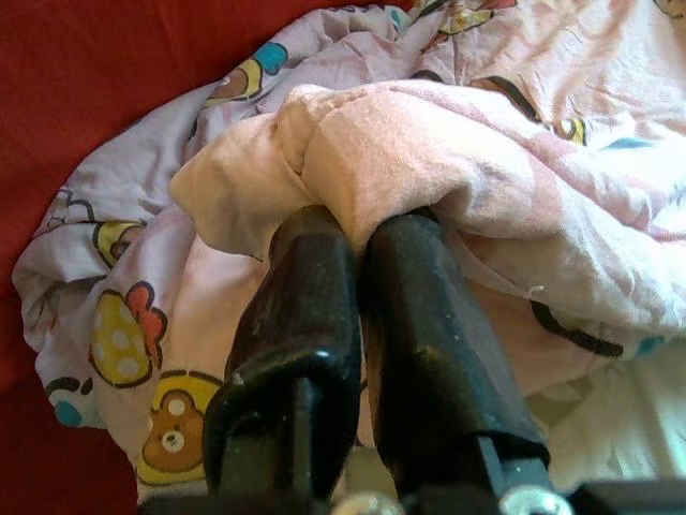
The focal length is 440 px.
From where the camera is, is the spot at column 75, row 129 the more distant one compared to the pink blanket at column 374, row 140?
yep

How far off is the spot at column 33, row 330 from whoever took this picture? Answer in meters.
0.373 m

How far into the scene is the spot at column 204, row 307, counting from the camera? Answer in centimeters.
27.4 cm

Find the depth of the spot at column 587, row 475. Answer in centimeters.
25.7 cm

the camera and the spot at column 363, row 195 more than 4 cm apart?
yep

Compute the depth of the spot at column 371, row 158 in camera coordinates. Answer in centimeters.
8.0 cm

